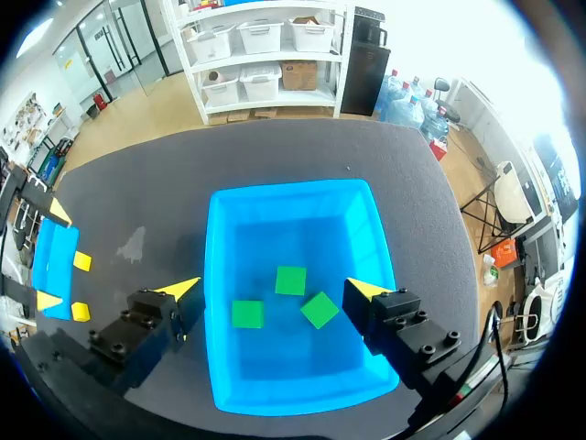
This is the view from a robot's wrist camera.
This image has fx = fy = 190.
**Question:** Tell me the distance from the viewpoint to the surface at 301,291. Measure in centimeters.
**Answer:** I'd estimate 18.3 cm.

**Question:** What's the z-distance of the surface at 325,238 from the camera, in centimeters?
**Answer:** I'd say 23.8 cm.

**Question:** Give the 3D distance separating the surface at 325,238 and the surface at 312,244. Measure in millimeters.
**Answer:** ~18 mm

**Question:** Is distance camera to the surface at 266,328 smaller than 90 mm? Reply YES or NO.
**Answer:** NO

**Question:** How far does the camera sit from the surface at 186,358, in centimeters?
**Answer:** I'd say 17.7 cm.

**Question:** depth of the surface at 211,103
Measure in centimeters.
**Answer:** Around 128.9 cm.

